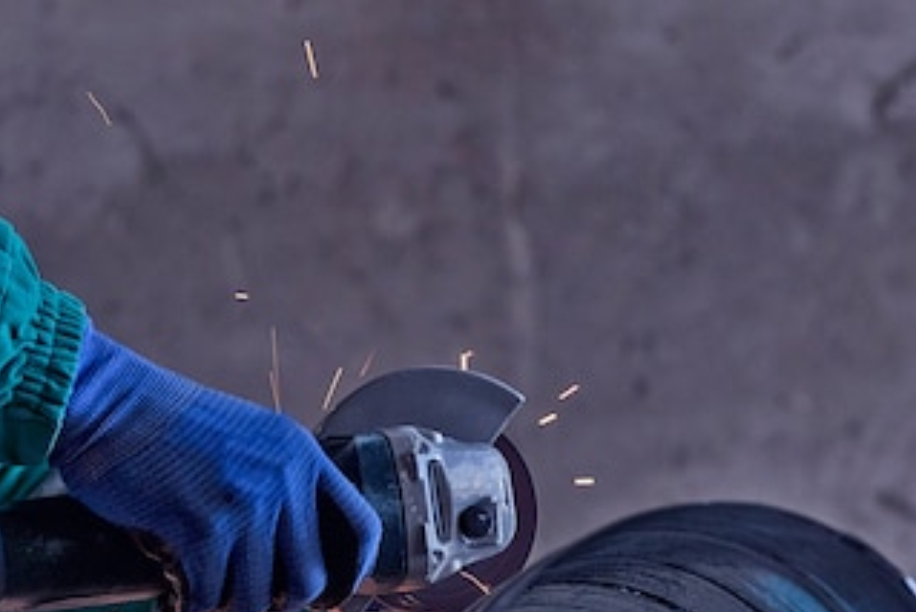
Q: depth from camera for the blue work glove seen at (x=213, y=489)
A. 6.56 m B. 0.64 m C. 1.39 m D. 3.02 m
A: C
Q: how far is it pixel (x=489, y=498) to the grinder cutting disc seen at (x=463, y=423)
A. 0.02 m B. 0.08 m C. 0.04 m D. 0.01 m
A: B
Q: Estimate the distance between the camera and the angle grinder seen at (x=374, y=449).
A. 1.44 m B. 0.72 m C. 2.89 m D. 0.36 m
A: A
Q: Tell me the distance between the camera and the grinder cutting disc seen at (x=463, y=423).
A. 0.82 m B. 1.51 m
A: B
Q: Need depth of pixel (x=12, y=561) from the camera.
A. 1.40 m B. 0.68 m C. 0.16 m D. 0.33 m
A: A
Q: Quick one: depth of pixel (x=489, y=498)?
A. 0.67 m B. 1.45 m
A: B
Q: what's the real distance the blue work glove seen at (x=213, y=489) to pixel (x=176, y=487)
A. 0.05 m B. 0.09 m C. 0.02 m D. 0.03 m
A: C
